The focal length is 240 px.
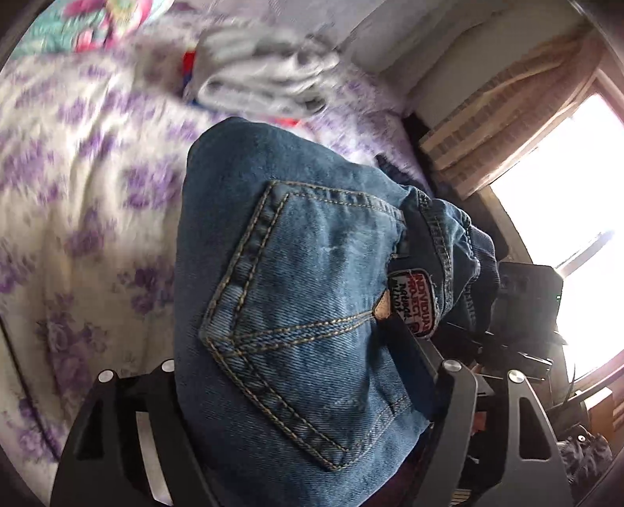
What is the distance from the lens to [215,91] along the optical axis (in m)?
0.275

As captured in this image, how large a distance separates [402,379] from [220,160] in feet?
0.388

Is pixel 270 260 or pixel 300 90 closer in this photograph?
pixel 270 260

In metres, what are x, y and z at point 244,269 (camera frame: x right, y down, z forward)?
(-0.021, 0.005, 0.074)

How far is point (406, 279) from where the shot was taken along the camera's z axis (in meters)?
0.112

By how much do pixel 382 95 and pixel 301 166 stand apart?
972mm

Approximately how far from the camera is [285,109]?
0.370m

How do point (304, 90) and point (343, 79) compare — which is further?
point (343, 79)

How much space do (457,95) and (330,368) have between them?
1.188 metres

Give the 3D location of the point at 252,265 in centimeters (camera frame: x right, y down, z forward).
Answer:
(-1.9, 0.4, 7.5)

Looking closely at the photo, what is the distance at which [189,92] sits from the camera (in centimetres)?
27.0

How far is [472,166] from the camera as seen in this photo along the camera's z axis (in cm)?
74.7

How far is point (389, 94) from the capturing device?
2.719ft

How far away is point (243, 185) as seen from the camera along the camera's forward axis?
8.4 centimetres

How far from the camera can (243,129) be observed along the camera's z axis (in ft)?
0.307

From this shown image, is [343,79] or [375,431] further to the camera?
[343,79]

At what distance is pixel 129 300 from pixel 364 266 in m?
0.156
